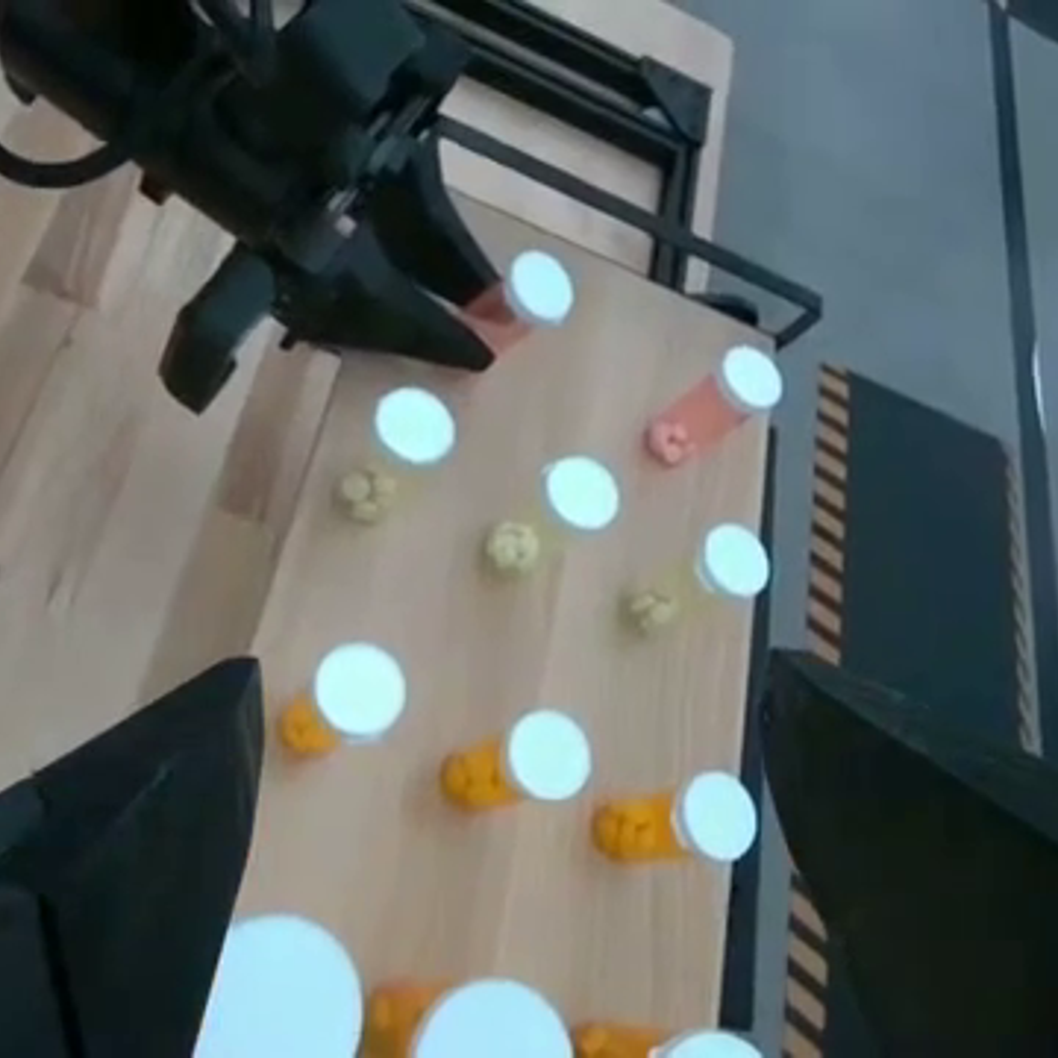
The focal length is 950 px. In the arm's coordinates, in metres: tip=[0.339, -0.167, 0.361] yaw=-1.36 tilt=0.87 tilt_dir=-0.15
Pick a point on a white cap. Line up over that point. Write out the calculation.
White cap: pixel (492, 1018)
Where the gripper would land: (124, 904)
Offset right in the picture: about 0.071 m
Offset up in the picture: about -0.039 m
Picture right, in the arm's axes = (cos(yaw), sin(yaw)) = (cos(-1.36), sin(-1.36)) = (0.209, -0.978)
Picture up, in the arm's axes = (-sin(yaw), cos(yaw)) = (0.978, 0.209)
Move = offset right * picture right + offset up * picture up = 0.071 * (0.209, -0.978) + (-0.039) * (0.978, 0.209) = (-0.023, -0.078) m
Target = tip + move = (0.339, -0.167) + (-0.023, -0.078) = (0.316, -0.245) m
Length of the move = sqrt((-0.023)^2 + (-0.078)^2) = 0.081 m
Lined up already (within 0.02 m)? 0.081 >= 0.02, so no
